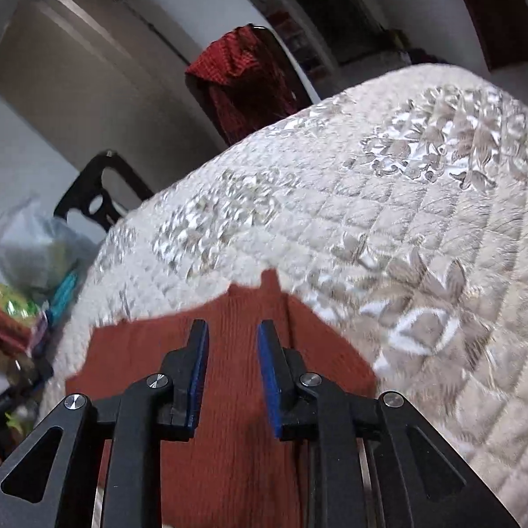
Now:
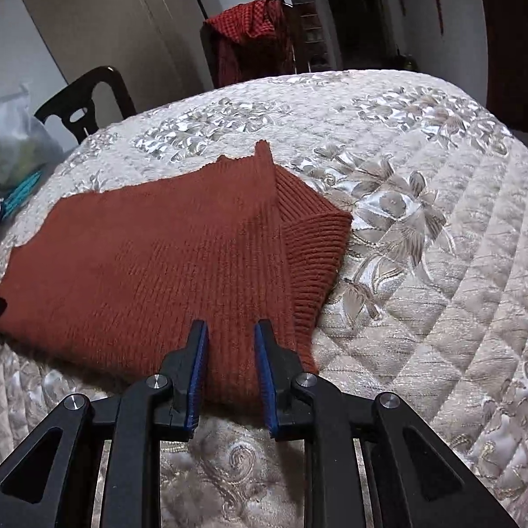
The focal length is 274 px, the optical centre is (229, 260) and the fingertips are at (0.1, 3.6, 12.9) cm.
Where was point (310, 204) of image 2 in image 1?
[328, 352]
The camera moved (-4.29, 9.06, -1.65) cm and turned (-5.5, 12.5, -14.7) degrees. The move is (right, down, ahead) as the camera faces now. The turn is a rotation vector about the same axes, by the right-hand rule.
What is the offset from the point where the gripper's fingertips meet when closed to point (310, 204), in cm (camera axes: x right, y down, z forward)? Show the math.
Same point in image 1: (328, 352)
Lens distortion: too large to triangulate
Depth: about 16.7 cm
Right of the camera: about 5.2 cm
Down from the camera: about -3.6 cm
Offset = (right, down, depth) - fingertips = (5.2, -3.6, 16.7) - (0.1, 3.6, 12.9) = (5.1, -7.2, 3.8) cm
Between the fingers? no
